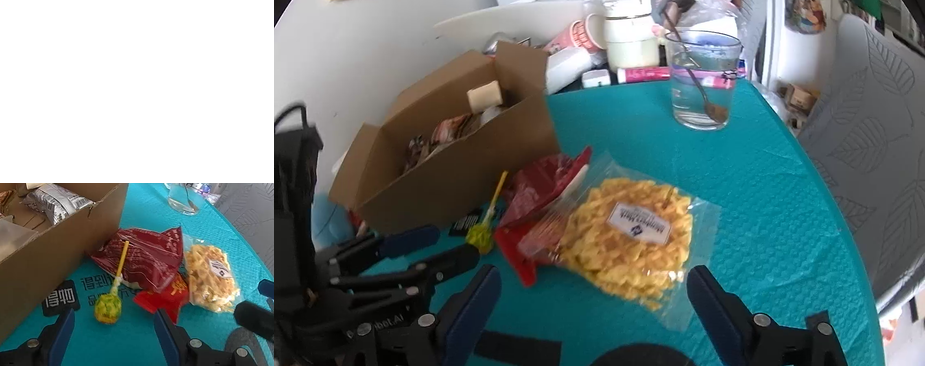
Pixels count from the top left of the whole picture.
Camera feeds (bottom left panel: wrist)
Tell which is farther away: the dark red bag at 140,257 or the spoon at 185,189.
[a] the spoon [b] the dark red bag
-> a
How wide is the dark red bag at 140,257 where the fingers would close on it?
[a] 14.6 centimeters [b] 9.3 centimeters
-> b
Between the small red packet at 163,297 and the spoon at 185,189, what's the distance?
[a] 23.1 centimeters [b] 15.5 centimeters
-> a
